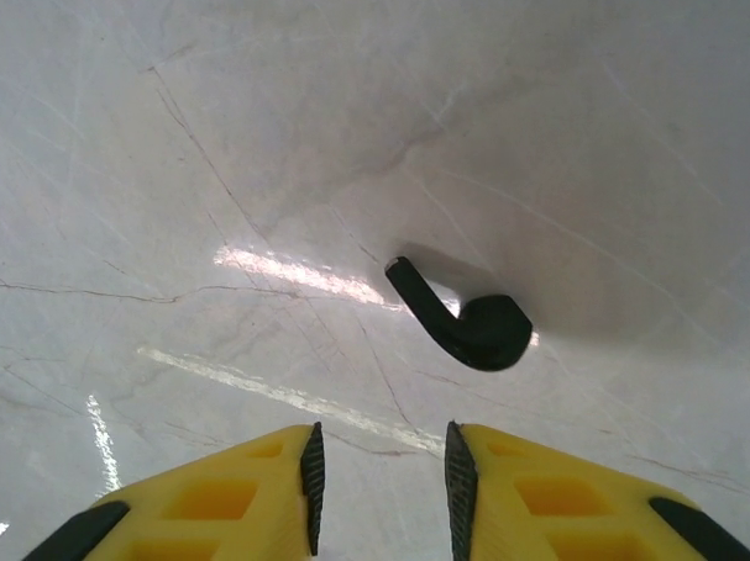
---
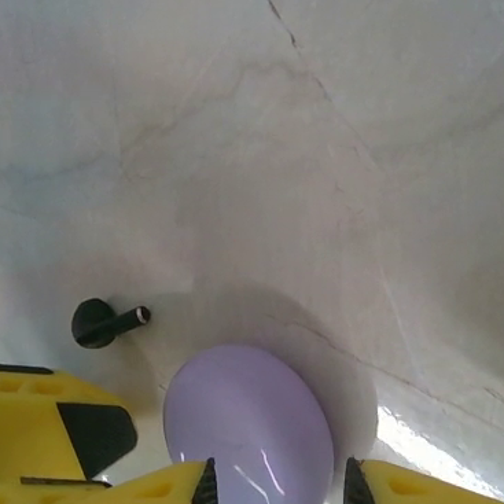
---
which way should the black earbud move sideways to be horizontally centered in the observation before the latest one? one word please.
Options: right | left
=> left
